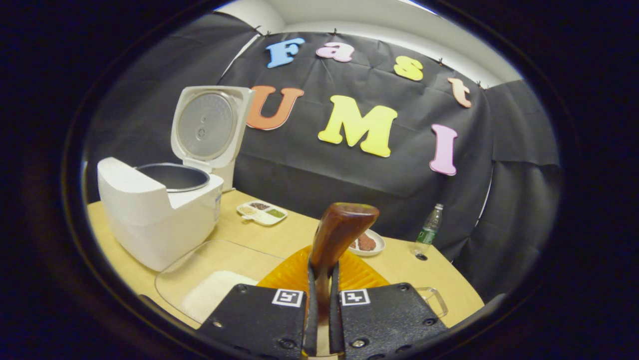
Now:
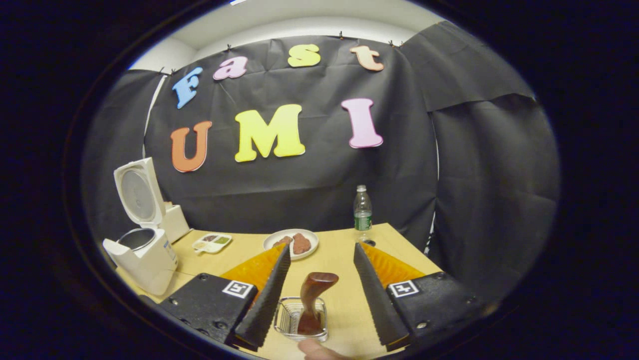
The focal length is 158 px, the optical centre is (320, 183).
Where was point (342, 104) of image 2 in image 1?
[432, 126]
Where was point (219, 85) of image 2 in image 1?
[320, 62]
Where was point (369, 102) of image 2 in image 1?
[454, 134]
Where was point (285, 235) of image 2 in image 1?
hidden
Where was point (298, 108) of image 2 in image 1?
[394, 114]
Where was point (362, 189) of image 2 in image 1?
[440, 207]
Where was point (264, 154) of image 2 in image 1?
[350, 143]
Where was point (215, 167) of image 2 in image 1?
[291, 135]
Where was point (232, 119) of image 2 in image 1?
[327, 97]
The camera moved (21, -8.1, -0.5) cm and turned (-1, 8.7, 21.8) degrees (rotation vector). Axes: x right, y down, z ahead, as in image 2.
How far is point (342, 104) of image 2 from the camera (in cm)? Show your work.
Match in image 1: (432, 126)
Lens distortion: too large to triangulate
Depth by eye ≈ 69.2 cm
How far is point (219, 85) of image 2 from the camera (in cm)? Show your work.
Match in image 1: (320, 62)
Lens distortion: too large to triangulate
Depth by eye ≈ 62.0 cm
